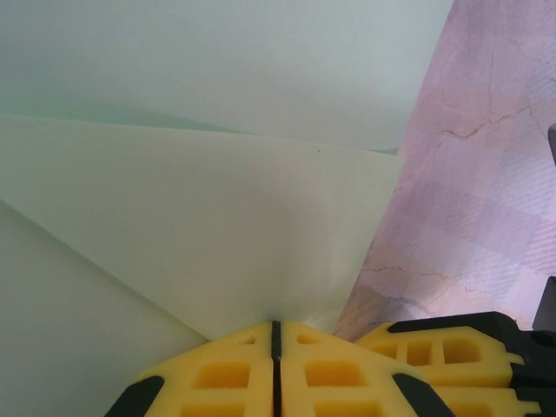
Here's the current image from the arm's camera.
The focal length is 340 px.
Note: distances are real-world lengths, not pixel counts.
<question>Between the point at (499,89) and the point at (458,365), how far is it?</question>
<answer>Just about 0.096 m.</answer>
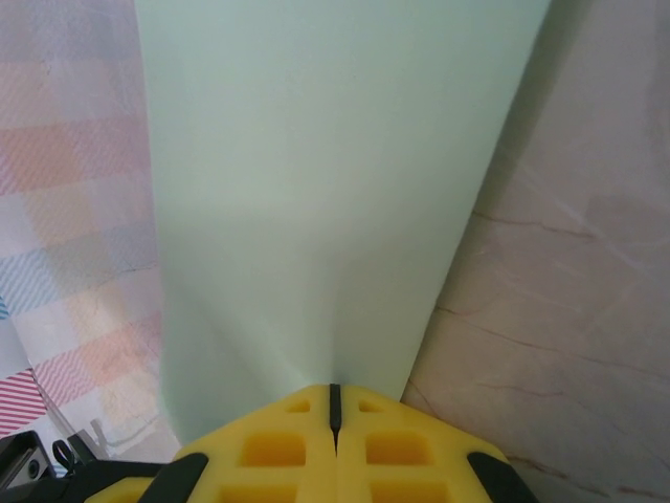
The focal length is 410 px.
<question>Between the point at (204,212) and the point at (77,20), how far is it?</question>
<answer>Just about 0.074 m.</answer>
